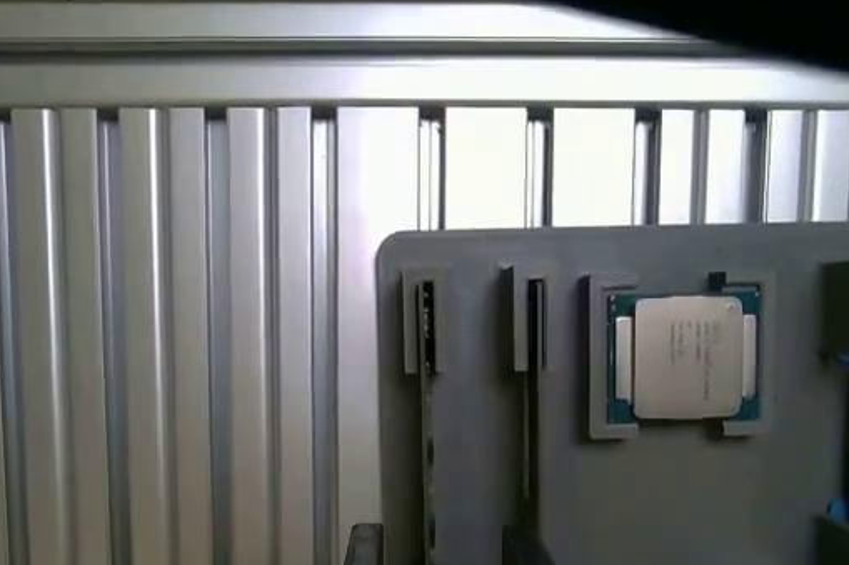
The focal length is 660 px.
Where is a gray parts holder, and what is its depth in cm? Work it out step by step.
Pixel: (668, 510)
Opposite edges: (382, 474), (843, 465)
Size in pixels = √((843 - 382)² + (474 - 465)²) = 461 px
True size ≈ 17.1 cm
Depth = focal length × true size / size in pixels = 660 × 17.1 / 461 = 24.5 cm
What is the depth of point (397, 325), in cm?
24.2
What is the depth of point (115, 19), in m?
0.240
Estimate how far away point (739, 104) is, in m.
0.242
